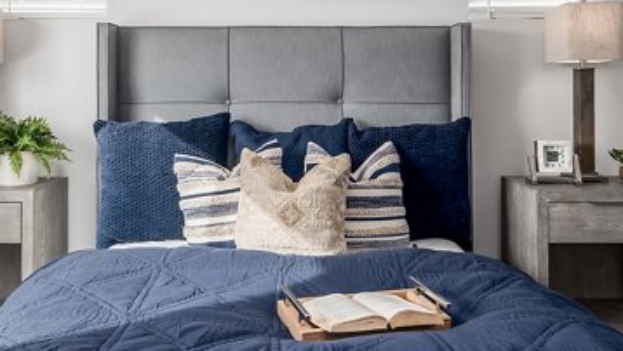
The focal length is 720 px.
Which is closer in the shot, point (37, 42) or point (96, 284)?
point (96, 284)

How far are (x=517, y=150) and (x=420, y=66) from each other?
0.68 meters

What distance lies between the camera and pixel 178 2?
3.45 meters

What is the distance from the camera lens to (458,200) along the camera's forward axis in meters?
2.98

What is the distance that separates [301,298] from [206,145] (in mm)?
1391

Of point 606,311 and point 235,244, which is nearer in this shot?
point 235,244

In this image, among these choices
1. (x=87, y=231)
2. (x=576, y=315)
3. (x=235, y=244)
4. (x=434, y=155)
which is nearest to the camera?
(x=576, y=315)

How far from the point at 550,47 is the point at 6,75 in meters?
2.58

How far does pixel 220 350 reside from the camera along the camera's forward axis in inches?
52.1

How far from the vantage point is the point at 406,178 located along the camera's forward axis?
297cm

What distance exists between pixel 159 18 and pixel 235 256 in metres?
1.78

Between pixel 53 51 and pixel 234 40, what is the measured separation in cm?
92

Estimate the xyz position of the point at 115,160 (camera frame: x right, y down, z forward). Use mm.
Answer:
(-795, -61, 2912)

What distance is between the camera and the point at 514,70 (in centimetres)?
351

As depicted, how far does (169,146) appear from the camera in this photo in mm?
2908

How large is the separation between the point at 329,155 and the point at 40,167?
58.2 inches

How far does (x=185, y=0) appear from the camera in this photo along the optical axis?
345 centimetres

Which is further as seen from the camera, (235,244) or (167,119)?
(167,119)

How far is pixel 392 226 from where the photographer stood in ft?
8.82

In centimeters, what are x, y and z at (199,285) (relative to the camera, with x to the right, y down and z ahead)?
(-28, 27, 179)

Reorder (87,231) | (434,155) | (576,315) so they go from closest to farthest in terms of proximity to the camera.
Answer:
(576,315) < (434,155) < (87,231)

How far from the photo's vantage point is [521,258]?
3213 millimetres

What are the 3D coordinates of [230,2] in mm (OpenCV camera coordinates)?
(-392, -838, 3449)
